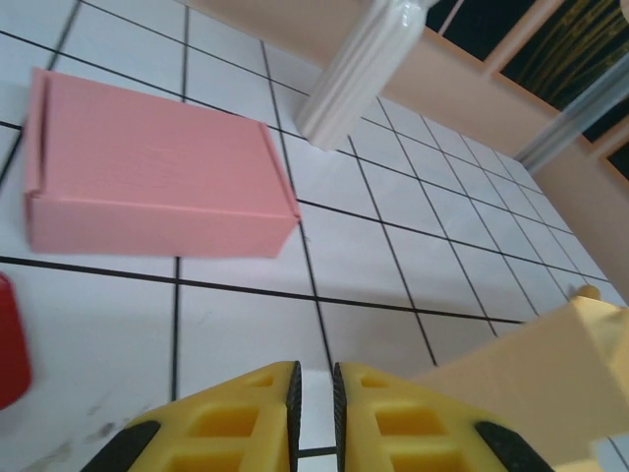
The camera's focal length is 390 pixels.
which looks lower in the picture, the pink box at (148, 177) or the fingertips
The fingertips.
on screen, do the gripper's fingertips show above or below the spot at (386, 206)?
Below.
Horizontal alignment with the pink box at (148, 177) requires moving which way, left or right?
Left.
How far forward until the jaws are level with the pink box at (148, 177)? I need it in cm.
Approx. 14.2 cm.
